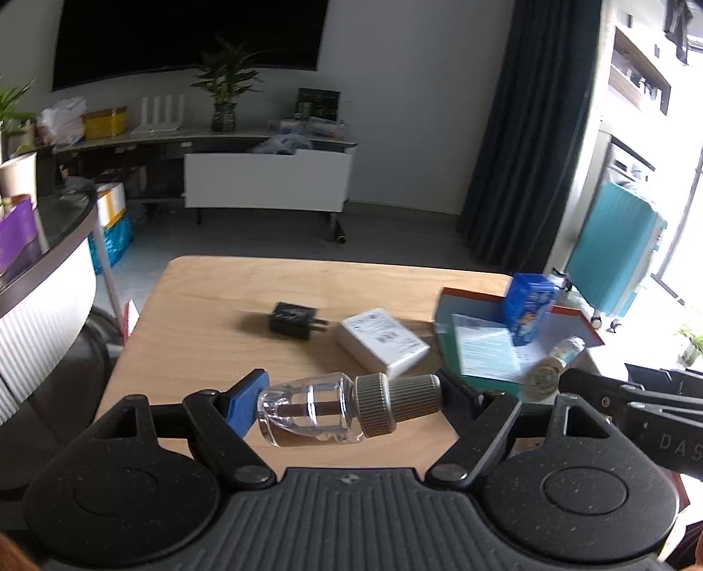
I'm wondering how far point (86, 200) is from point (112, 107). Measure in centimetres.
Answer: roughly 114.1 cm
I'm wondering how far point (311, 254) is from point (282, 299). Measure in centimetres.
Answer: roughly 90.2 cm
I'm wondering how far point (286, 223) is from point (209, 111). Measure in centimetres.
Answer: roughly 63.7 cm
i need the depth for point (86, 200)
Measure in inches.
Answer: About 17.6 in from the camera.
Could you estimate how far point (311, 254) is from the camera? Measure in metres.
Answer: It's about 1.279 m away.
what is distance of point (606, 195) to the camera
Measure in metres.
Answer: Looks like 1.165 m.
